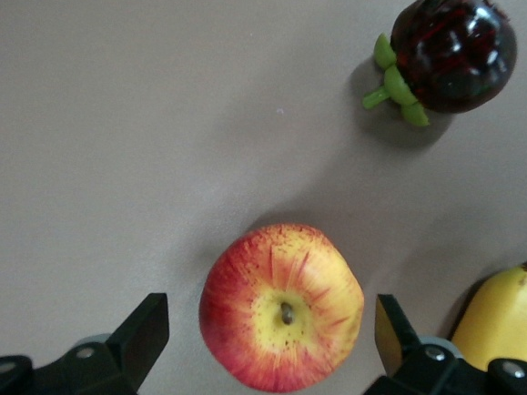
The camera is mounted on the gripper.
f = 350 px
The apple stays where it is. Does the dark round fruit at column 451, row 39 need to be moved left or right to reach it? left
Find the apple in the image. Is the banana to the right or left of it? right
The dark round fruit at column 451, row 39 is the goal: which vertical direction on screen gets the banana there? up
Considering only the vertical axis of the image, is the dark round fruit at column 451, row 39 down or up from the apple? up
